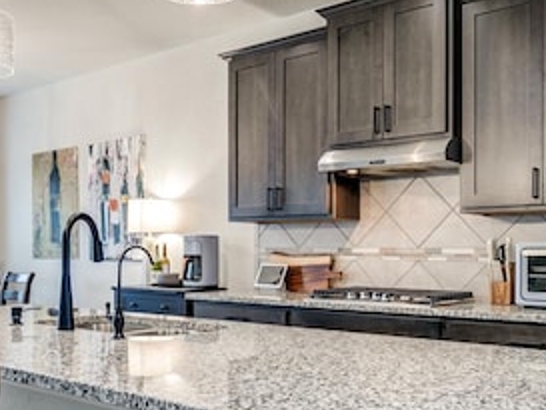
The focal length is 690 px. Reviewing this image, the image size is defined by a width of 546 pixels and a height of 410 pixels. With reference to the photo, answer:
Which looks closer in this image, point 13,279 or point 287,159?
point 287,159

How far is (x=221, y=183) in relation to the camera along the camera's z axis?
16.6 feet

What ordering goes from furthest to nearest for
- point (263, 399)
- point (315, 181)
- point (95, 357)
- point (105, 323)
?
point (315, 181) → point (105, 323) → point (95, 357) → point (263, 399)

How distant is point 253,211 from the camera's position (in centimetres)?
448

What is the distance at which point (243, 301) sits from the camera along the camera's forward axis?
3973 mm

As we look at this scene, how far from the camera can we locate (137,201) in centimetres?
518

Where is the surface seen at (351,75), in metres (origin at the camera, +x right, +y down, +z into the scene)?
(0.44, -0.72, 3.88)

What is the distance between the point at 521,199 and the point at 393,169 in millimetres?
822

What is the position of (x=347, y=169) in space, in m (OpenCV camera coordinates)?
(0.42, -0.20, 3.85)

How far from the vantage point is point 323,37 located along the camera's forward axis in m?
4.09

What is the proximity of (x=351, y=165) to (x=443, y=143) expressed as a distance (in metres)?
0.55

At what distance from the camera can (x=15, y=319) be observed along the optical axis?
2.48 m

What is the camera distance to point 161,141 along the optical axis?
5524 millimetres

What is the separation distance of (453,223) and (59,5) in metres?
2.79

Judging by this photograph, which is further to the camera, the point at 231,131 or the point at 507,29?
the point at 231,131

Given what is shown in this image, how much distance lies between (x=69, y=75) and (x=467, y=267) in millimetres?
4143

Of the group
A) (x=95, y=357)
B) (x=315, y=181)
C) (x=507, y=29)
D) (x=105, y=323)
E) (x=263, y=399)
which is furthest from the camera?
(x=315, y=181)

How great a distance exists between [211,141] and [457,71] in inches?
84.9

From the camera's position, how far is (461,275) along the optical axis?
148 inches

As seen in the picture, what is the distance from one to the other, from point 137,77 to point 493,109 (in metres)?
3.31

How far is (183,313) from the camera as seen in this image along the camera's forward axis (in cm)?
436

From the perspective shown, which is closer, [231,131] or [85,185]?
[231,131]

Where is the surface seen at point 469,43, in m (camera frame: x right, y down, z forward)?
(0.99, -0.81, 3.47)
